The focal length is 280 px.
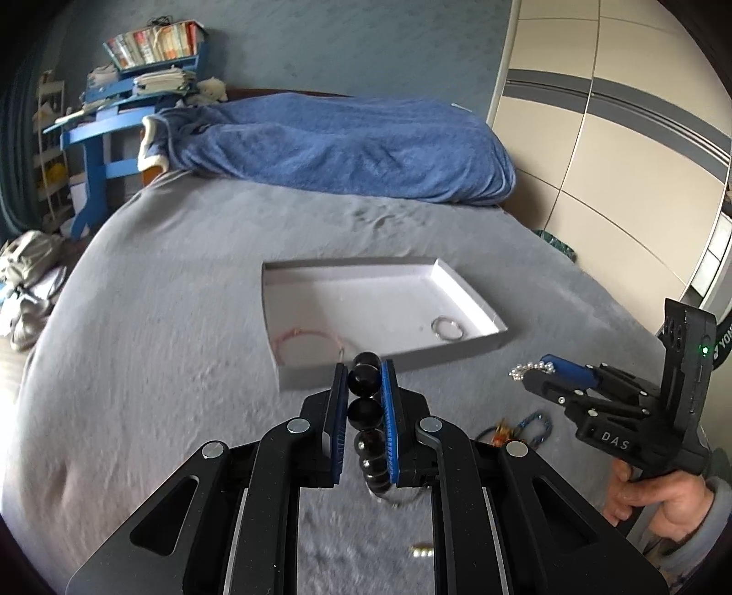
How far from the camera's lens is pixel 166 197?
0.534 m

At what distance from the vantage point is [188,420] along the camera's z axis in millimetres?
203

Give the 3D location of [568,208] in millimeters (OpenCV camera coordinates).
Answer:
(1099, -508, 1182)

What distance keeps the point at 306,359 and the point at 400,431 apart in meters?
0.232

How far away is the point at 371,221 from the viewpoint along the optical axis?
0.648m

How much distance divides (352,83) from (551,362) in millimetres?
1751

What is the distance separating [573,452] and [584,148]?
1.543m

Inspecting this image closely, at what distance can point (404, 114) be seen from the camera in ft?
3.229

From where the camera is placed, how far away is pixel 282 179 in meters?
0.807

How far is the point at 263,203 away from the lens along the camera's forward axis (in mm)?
634

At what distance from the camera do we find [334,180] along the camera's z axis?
851 millimetres

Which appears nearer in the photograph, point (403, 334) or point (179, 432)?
point (179, 432)

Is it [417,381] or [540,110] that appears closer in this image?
[417,381]

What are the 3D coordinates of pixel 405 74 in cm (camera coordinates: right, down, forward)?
(24.3, -141.9, 132.4)

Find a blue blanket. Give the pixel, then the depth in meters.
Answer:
(339,147), 0.823 meters

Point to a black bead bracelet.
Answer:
[365,412]

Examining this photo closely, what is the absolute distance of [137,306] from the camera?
285mm

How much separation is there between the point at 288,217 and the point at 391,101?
0.920m

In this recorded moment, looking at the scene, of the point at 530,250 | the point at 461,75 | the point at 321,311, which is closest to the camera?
the point at 321,311

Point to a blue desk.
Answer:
(99, 133)
